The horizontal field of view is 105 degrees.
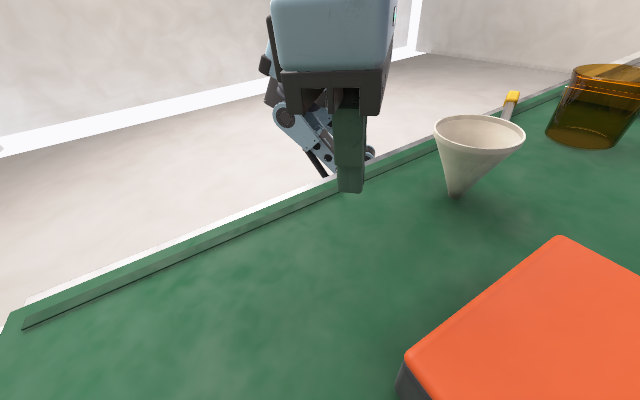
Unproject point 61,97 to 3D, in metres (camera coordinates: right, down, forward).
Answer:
(-3.375, -1.338, 3.239)

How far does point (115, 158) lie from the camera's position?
2409 mm

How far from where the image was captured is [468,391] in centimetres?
12.0

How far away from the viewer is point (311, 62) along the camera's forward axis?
0.352ft

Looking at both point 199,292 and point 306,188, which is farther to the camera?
point 306,188

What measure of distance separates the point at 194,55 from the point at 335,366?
459.1cm

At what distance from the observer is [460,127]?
0.303 m

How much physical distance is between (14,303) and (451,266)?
1998 mm

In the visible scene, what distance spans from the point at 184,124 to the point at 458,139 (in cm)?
329.4

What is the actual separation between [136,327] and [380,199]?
0.963 ft

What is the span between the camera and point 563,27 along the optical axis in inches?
121.33

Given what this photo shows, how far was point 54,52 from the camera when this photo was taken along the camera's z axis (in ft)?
9.870

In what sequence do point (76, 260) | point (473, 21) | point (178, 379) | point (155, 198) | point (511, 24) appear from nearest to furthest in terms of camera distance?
point (178, 379), point (76, 260), point (155, 198), point (511, 24), point (473, 21)

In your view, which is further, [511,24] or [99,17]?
[511,24]

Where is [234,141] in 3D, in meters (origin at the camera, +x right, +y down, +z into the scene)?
(-0.854, -0.584, 2.478)

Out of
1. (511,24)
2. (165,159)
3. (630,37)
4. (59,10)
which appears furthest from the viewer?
(511,24)

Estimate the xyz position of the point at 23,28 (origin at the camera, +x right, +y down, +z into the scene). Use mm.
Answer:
(-3349, -1937, 2802)

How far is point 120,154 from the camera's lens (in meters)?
2.468

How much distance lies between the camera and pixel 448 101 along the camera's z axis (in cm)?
281.3

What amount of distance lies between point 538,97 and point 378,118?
2163mm

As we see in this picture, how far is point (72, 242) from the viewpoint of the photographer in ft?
5.097

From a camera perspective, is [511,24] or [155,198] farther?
[511,24]

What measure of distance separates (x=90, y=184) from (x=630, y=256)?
288.4 cm
